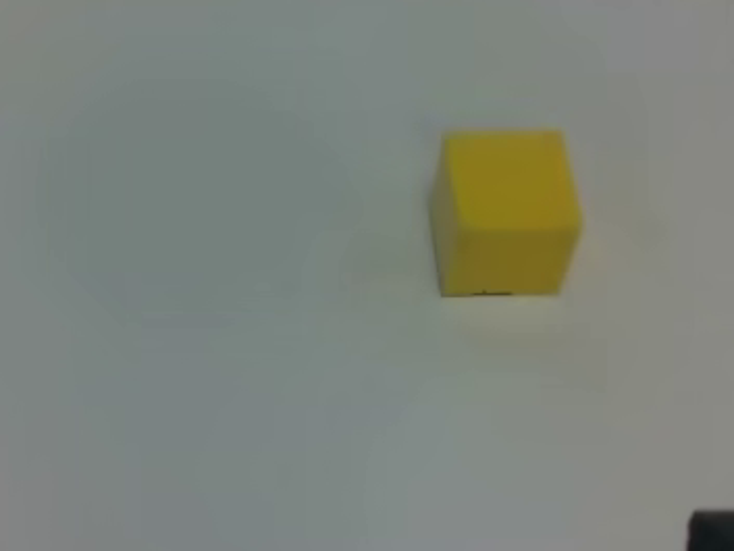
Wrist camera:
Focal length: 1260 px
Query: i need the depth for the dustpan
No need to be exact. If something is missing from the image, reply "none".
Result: none
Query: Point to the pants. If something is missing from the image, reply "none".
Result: none
Query: Length of the straight line joining the surface at [163, 410] and the loose yellow block at [508, 213]? No need to be exact. If something is missing from the image, reply "none".
Result: The segment joining the surface at [163, 410] and the loose yellow block at [508, 213] has a length of 0.12 metres.
